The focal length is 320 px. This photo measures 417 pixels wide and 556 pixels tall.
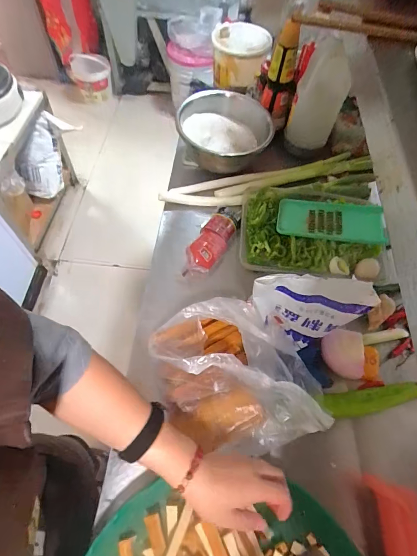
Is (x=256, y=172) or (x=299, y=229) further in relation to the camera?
(x=256, y=172)

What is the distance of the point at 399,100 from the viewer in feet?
0.97

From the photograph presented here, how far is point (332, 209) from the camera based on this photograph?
2.464 ft

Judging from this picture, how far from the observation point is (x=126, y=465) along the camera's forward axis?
0.50 metres

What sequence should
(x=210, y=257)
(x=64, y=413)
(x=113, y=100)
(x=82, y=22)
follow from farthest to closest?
1. (x=113, y=100)
2. (x=82, y=22)
3. (x=210, y=257)
4. (x=64, y=413)

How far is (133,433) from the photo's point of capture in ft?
1.24

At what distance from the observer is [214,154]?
0.79 meters

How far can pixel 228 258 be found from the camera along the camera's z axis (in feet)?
2.26

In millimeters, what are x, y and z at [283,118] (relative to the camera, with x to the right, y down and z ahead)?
(228, -483, 973)

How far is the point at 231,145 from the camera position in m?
0.85

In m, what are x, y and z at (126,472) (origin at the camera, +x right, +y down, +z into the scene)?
(-0.126, 0.300, 0.495)

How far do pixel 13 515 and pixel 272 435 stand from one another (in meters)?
0.34

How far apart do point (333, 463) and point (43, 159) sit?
168.8 centimetres

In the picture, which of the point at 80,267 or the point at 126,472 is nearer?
the point at 126,472

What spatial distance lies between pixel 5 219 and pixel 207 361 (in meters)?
1.16

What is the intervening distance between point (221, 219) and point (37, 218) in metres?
1.28

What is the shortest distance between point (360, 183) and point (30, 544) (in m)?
0.95

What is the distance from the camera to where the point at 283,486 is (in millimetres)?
388

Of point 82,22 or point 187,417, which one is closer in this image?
point 187,417

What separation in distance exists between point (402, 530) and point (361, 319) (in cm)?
32.3

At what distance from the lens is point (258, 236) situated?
731 millimetres

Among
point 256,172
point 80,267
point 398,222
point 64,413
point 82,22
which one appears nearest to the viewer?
point 398,222

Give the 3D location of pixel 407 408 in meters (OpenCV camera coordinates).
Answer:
(0.344, 0.226, 0.554)
